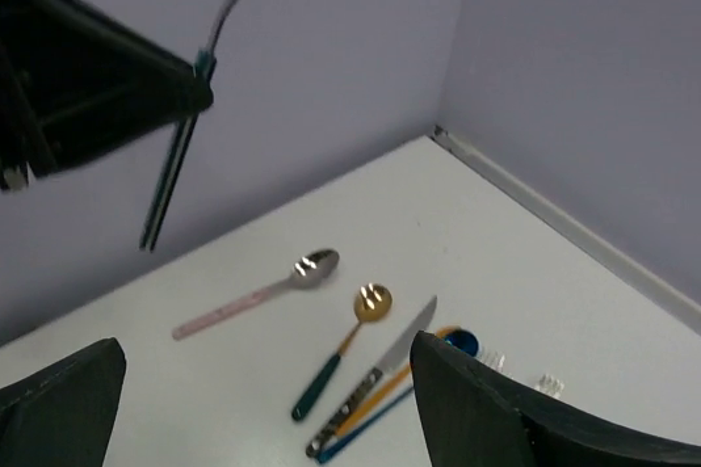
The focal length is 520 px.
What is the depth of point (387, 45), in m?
0.65
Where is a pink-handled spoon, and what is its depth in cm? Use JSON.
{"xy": [313, 268], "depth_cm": 59.7}
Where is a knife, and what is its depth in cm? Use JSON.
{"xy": [397, 353], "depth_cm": 55.1}
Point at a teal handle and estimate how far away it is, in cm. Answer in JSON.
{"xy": [315, 388], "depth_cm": 52.1}
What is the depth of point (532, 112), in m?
0.66
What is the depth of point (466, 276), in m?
0.61
